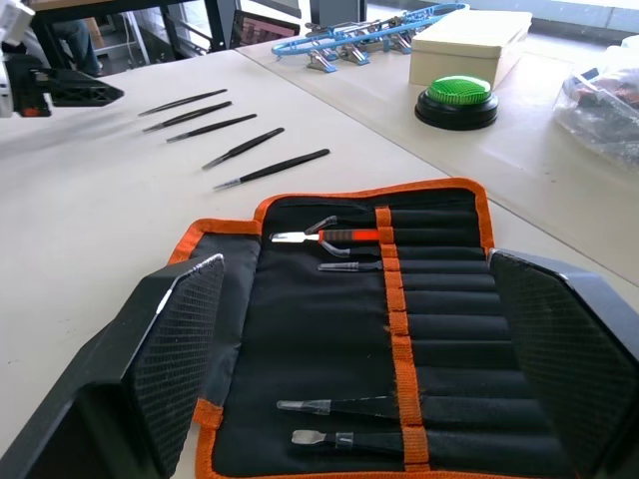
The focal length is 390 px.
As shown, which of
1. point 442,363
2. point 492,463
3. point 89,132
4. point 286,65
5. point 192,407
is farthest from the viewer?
point 286,65

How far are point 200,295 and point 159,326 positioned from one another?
19 millimetres

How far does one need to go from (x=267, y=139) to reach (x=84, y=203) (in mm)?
187

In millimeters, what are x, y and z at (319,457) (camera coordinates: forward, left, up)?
(169, -1, -96)

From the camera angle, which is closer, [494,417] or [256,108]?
[494,417]

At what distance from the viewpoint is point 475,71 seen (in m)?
0.454

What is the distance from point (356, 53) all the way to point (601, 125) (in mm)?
385

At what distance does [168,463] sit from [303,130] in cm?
39.8

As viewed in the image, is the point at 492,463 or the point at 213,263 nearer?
the point at 213,263

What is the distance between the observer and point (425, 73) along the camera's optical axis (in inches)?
19.21

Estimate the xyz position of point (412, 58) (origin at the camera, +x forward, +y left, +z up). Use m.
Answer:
(0.490, -0.120, 0.224)

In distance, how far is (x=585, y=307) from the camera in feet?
0.216

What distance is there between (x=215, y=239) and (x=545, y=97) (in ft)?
1.337

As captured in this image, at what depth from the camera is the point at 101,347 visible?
6.1cm

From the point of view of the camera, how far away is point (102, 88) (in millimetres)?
456

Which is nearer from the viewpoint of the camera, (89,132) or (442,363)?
(442,363)

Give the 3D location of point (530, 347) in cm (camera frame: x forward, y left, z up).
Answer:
(8.2, -4.5, -2.4)

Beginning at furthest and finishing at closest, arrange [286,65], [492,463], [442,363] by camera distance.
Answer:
[286,65] > [442,363] > [492,463]

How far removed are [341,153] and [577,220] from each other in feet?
0.677

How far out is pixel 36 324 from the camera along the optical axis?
243 millimetres

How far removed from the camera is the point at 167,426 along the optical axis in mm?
67

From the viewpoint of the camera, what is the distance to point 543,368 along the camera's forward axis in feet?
0.254

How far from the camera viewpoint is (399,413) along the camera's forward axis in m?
0.179
